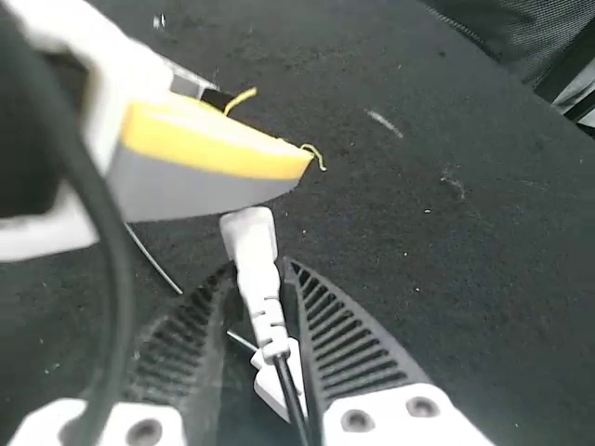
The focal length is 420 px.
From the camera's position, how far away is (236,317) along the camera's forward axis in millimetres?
118

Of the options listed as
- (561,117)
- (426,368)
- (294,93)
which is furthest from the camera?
(561,117)

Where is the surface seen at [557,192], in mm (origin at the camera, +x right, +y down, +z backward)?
(208, -19, -333)

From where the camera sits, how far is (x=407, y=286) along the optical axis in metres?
0.25

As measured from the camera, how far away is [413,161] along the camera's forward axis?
0.32m

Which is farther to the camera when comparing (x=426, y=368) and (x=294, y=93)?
(x=294, y=93)

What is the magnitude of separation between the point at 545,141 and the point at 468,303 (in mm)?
197

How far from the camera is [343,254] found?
256 millimetres

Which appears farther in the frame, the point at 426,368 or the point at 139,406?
the point at 426,368

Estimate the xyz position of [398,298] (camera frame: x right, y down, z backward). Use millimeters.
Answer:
(62, 48, -248)

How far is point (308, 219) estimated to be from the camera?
0.865 feet

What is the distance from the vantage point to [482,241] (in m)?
0.29

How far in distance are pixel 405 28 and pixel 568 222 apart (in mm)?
236

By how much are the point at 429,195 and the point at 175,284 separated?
7.21 inches

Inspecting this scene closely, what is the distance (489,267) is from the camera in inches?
10.86

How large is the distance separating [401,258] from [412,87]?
175 millimetres

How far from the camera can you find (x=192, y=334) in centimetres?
9.6
